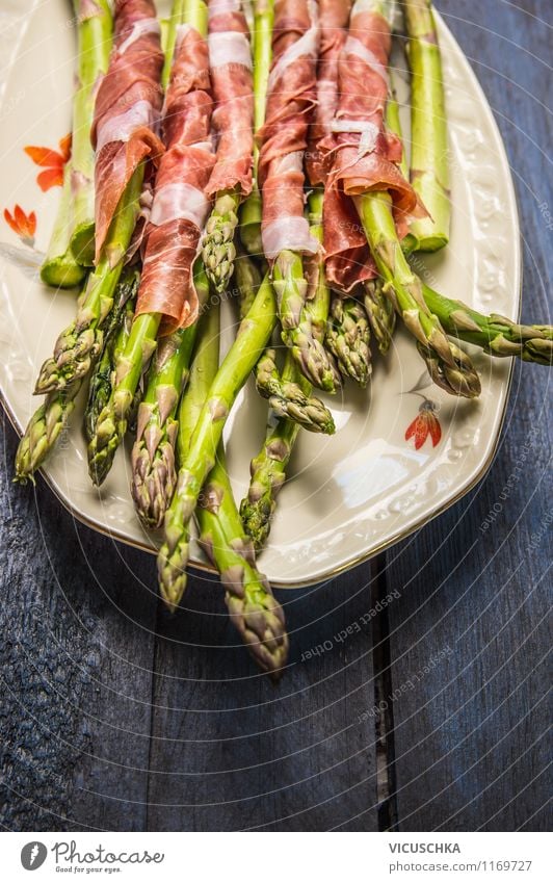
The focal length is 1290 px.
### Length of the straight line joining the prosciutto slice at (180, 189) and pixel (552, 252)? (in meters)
roughly 0.176 m

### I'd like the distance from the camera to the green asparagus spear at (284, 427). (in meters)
The green asparagus spear at (284, 427) sits about 0.490 m away.

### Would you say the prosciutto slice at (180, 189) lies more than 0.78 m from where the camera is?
No.

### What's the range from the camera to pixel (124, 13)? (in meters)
It's about 0.562 m away.

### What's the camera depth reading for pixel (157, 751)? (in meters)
It's roughly 0.471 m from the lens.

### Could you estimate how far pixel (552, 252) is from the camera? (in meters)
The depth is 0.580 m.

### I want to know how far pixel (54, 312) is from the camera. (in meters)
I'd say 0.514 m.

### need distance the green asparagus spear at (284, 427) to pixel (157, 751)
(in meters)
~0.129 m

